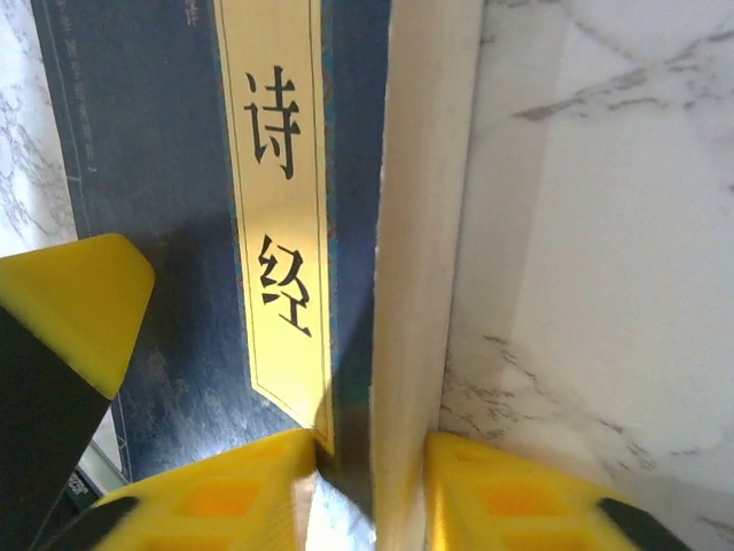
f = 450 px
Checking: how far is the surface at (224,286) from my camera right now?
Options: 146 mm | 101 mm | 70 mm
101 mm
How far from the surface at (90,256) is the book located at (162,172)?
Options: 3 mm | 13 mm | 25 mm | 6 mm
25 mm
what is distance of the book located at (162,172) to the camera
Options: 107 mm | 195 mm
107 mm
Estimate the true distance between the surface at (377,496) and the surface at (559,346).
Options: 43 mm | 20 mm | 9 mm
43 mm
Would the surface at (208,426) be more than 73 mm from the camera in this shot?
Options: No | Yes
Yes
